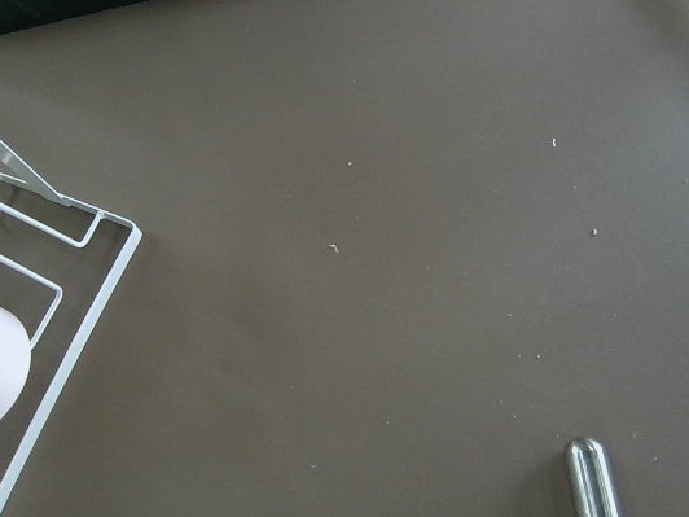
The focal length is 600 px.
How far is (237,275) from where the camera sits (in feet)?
1.295

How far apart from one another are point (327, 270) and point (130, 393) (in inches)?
5.67

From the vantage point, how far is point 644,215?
414mm

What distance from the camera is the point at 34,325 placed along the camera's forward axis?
0.379m

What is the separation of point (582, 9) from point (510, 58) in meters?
0.076

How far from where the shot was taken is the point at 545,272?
0.400 metres

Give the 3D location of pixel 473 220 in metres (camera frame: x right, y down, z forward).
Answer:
(0.088, -0.026, 0.410)

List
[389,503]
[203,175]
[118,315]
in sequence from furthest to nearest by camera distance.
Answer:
[203,175] > [118,315] > [389,503]

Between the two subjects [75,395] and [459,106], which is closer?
[75,395]

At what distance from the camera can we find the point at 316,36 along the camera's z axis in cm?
45.4

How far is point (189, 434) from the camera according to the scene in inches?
14.29

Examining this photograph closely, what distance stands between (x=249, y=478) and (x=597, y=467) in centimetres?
20.4

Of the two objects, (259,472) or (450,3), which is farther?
(450,3)

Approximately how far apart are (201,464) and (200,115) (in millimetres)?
236

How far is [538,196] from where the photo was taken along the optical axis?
41.7cm

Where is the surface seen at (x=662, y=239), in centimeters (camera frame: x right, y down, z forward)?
(21.7, -1.3, 40.9)

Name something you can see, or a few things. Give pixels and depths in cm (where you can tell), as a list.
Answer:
- wire cup rack [61, 379]
- steel muddler [601, 507]: 34.1 cm

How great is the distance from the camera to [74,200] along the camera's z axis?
39.3 centimetres
